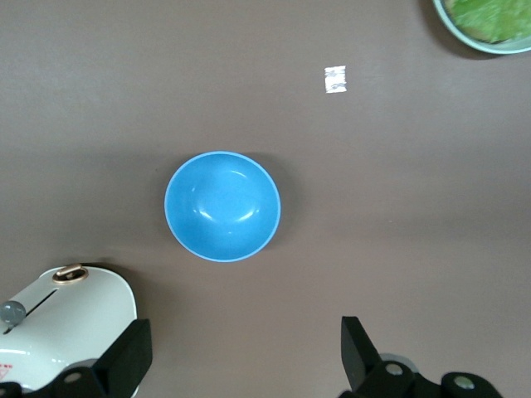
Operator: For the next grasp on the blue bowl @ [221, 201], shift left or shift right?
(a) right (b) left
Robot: (b)
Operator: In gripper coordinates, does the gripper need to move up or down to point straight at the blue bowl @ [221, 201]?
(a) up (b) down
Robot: (a)
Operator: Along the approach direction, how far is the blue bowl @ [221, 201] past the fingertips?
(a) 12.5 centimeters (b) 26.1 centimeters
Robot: (b)
